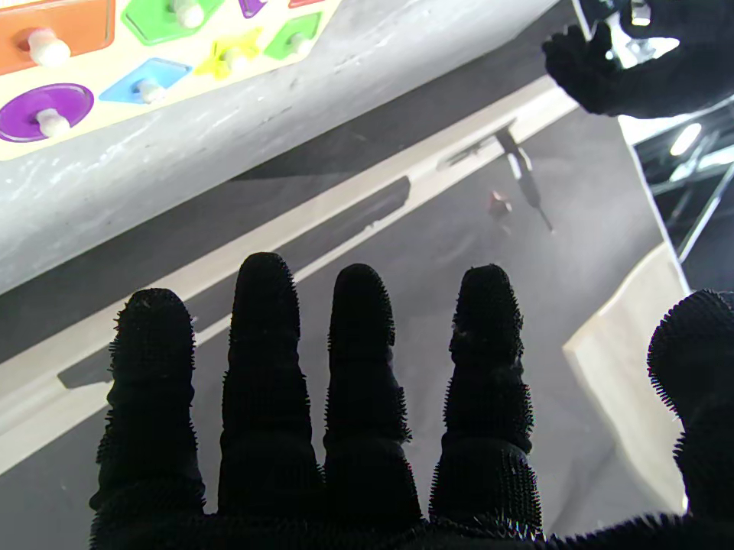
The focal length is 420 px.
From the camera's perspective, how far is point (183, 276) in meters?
0.532

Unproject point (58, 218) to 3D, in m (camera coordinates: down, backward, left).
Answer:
(-0.049, -0.355, 0.263)

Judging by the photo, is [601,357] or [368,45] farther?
[601,357]

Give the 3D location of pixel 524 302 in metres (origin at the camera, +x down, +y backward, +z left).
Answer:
(0.055, -0.840, -0.318)

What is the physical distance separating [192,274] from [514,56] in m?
0.797

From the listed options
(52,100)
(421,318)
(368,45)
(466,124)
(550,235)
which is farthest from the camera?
(550,235)

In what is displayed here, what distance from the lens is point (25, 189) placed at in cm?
27.8

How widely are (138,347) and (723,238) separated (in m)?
5.221

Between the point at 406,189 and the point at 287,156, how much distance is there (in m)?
0.212

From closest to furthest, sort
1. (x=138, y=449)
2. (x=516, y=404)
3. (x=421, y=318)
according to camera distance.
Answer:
1. (x=138, y=449)
2. (x=516, y=404)
3. (x=421, y=318)

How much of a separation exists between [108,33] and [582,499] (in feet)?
3.483

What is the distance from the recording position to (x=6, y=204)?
282 millimetres

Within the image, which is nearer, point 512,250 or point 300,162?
point 300,162

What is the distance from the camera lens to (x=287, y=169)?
2.016 ft

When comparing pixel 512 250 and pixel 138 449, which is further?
pixel 512 250

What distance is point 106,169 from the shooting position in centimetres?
32.5

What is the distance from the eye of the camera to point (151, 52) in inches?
8.57

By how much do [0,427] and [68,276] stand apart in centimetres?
16.6

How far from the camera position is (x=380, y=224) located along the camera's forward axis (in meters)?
0.688

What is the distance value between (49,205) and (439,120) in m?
0.630

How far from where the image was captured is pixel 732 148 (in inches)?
161.35

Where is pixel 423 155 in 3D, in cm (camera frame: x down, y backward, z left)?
(-21.2, -74.3, -10.0)

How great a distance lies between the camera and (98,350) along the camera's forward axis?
1.557 ft
